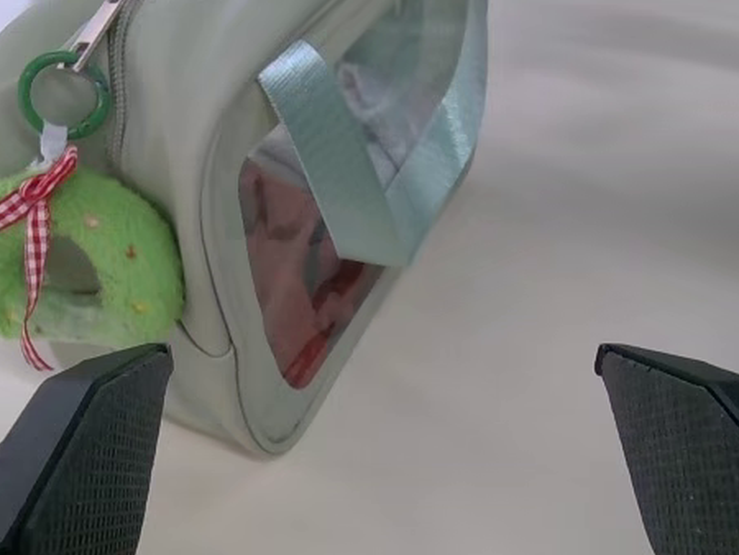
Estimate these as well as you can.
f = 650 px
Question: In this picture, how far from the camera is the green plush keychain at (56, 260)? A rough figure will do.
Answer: The camera is 7 in from the green plush keychain at (56, 260).

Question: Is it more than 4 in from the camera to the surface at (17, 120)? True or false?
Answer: True

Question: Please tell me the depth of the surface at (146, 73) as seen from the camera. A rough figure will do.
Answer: I'd estimate 7 in.

